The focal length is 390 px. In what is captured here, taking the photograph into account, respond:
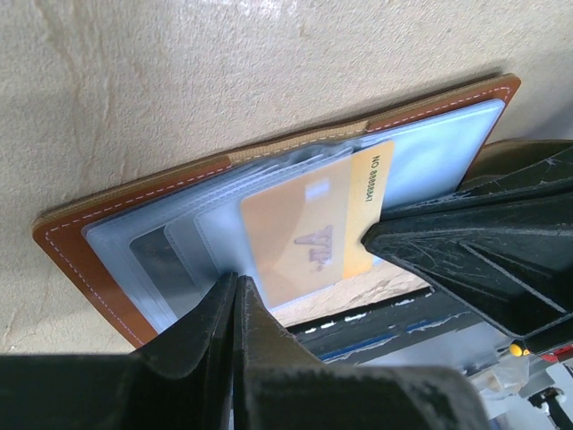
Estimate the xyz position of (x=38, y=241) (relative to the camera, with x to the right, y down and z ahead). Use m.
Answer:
(-0.069, 0.007, 0.102)

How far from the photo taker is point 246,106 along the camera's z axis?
10.2 centimetres

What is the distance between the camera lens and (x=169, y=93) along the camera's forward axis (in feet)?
0.295

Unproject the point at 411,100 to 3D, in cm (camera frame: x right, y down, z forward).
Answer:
(4.0, -3.7, 12.9)

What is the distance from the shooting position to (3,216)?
0.094 metres

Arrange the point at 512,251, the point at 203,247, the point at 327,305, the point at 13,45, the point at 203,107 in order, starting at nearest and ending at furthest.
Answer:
the point at 13,45
the point at 203,107
the point at 203,247
the point at 512,251
the point at 327,305

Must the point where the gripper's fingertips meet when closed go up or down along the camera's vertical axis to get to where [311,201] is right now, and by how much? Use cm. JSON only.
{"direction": "up", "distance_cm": 3.0}

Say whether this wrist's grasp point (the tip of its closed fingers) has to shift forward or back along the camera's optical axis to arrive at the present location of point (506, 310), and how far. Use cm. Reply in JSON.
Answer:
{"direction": "forward", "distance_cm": 2.6}

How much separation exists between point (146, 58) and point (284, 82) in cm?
3.6

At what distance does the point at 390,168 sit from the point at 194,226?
0.070 m

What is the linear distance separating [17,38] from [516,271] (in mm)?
176

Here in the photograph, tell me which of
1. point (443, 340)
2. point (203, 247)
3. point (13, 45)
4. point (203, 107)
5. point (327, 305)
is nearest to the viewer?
point (13, 45)

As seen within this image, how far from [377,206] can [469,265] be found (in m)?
0.049

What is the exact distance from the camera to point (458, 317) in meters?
0.389

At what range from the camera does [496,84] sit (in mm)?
130

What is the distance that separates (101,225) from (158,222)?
0.016 metres

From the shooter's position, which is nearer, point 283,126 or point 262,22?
point 262,22

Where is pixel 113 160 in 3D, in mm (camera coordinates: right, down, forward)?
(-45, -14, 97)

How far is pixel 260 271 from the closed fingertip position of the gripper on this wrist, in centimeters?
1.2

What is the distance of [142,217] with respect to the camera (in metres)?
0.109

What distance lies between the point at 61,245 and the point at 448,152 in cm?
13.2

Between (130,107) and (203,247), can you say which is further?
(203,247)

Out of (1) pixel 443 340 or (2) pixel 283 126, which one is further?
(1) pixel 443 340

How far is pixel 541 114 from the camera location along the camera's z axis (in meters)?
0.171

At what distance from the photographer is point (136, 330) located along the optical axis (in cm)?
15.2

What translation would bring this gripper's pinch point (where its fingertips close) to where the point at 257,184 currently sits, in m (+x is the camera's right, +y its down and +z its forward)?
(0.011, -0.035, -0.030)

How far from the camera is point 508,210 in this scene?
14.7 cm
